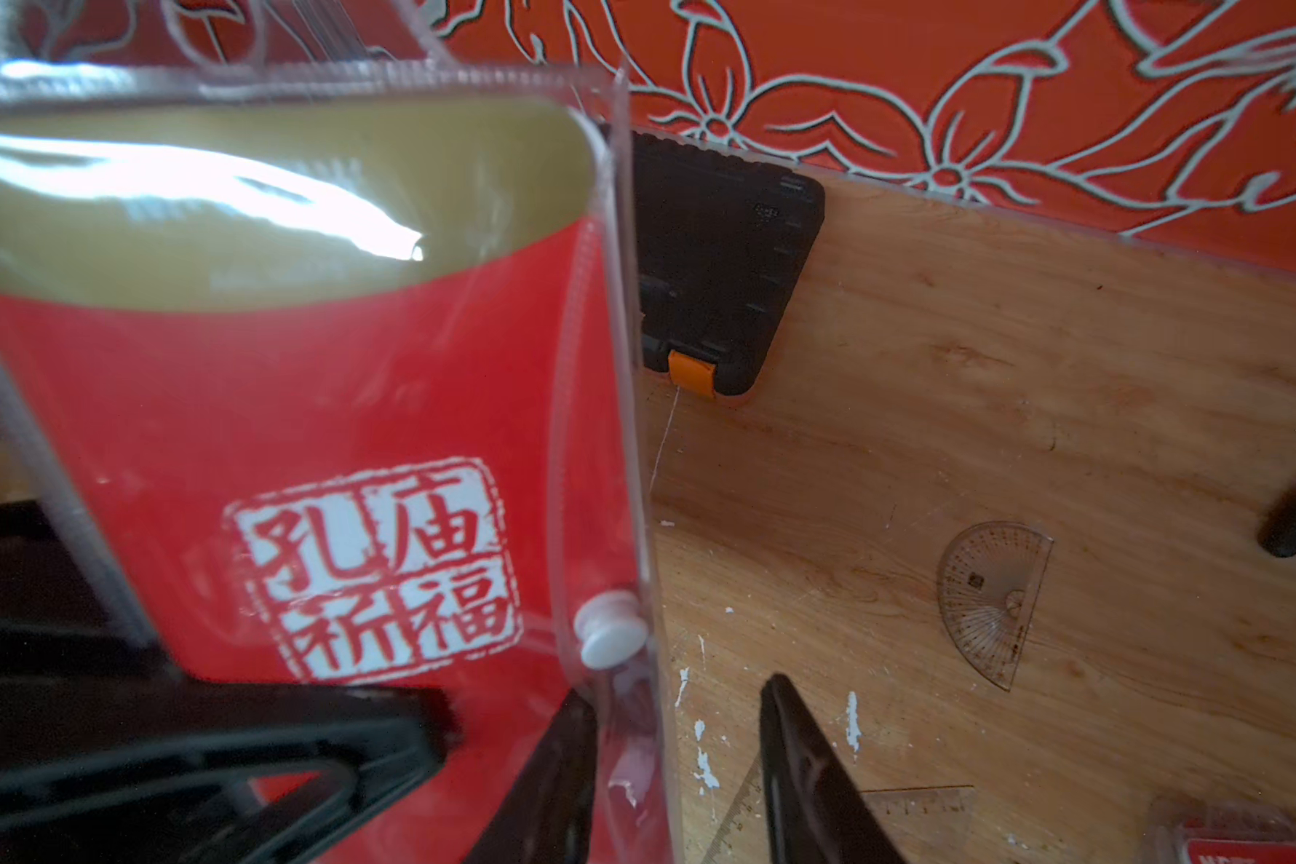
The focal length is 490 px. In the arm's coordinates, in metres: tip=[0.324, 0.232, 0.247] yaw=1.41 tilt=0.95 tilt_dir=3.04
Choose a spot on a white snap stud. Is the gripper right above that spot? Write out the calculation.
White snap stud: pixel (612, 628)
Where the gripper would land: (714, 704)
Error right in the image ~ -0.012 m
Error up in the image ~ 0.011 m
Image right, in the arm's axes = (cos(yaw), sin(yaw)) = (cos(1.41), sin(1.41)) = (0.160, 0.987)
Image up, in the arm's axes = (-sin(yaw), cos(yaw)) = (-0.987, 0.160)
Move = error right * image right + error up * image up = -0.012 * (0.160, 0.987) + 0.011 * (-0.987, 0.160) = (-0.013, -0.010) m
New position = tip + move = (0.324, 0.232) + (-0.013, -0.010) = (0.311, 0.222) m
Length of the move = sqrt((-0.013)**2 + (-0.010)**2) = 0.016 m
Lined up (within 0.02 m)? 0.016 < 0.02, so yes
